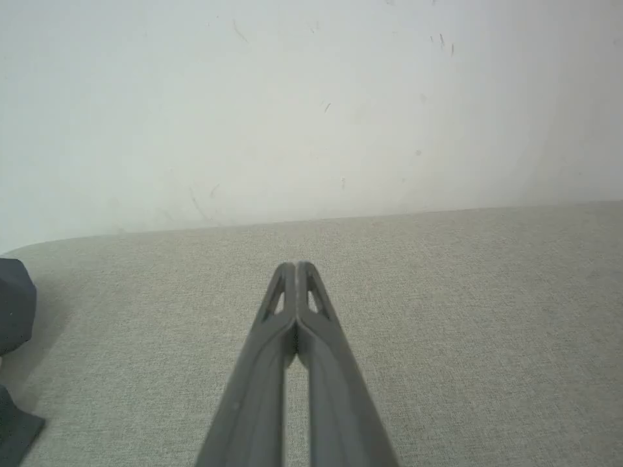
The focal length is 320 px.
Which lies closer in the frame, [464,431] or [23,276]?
[464,431]

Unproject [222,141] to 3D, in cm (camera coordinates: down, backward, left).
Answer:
(-14.3, -49.7, 14.0)

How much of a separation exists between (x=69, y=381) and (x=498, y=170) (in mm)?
643

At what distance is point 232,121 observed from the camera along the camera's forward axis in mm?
480

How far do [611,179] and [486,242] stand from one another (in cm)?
43.1

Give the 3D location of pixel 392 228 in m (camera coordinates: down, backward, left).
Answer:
(-0.005, -0.406, -0.101)

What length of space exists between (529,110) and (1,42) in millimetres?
766

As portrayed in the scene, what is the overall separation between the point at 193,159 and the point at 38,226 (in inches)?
12.63

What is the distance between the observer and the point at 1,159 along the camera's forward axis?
481 millimetres

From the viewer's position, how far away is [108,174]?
1.678 feet

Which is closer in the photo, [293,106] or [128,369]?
[128,369]

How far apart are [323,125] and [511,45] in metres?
0.288

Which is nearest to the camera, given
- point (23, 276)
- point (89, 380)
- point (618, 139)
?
point (89, 380)

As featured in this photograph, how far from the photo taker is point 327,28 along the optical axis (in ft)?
1.374

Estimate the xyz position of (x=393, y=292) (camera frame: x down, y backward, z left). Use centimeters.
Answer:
(5.5, -30.0, -7.5)

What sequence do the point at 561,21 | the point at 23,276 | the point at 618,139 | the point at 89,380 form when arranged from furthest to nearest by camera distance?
the point at 618,139 → the point at 561,21 → the point at 23,276 → the point at 89,380

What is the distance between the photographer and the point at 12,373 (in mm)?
245

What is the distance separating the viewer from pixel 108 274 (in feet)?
1.157

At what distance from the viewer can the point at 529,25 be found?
0.431 meters

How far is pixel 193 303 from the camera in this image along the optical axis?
11.76 inches

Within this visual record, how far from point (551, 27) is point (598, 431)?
50.1 cm

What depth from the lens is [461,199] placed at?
23.14 inches
